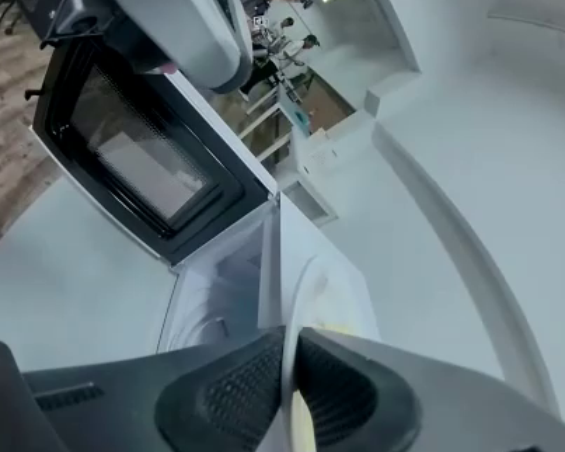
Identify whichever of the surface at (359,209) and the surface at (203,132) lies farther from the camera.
The surface at (359,209)
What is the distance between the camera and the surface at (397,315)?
About 104.2 cm
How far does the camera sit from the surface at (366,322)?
About 30.1 cm
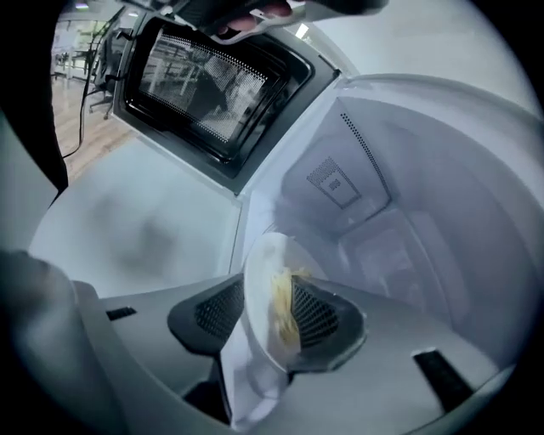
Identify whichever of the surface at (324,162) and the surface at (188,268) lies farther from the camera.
The surface at (324,162)
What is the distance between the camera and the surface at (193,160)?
About 19.1 cm
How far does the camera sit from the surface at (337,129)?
About 13.5 cm
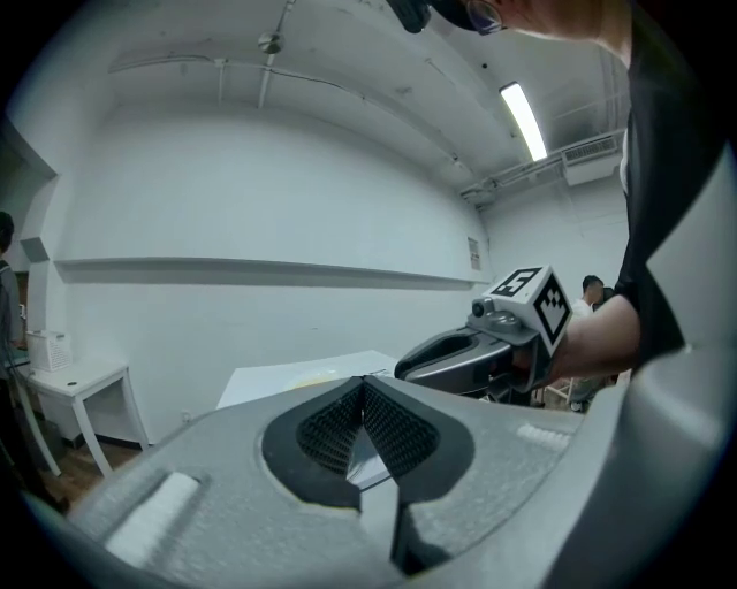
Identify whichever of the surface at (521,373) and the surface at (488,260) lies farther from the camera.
The surface at (488,260)
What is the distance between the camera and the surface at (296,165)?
About 120.6 cm
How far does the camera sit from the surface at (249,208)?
About 101.5 cm
